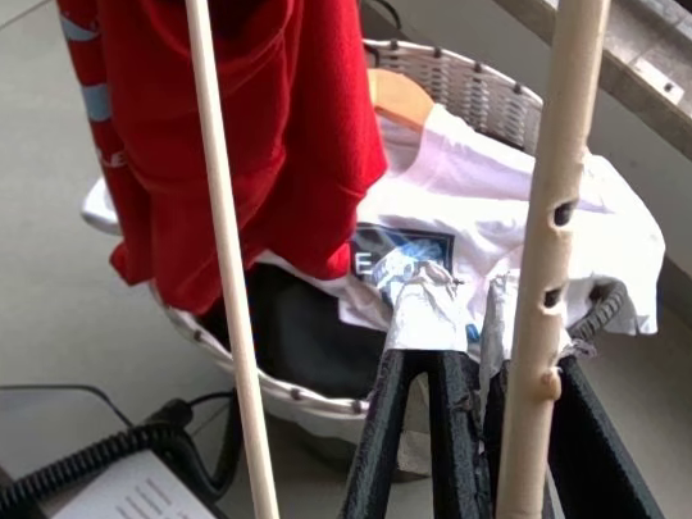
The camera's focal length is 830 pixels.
[INFO] depth to the point at x=659, y=437: 37in
[INFO] depth to the point at x=614, y=244: 25in
[INFO] depth to the point at x=688, y=204: 35in
[INFO] depth to the point at x=299, y=362: 25in
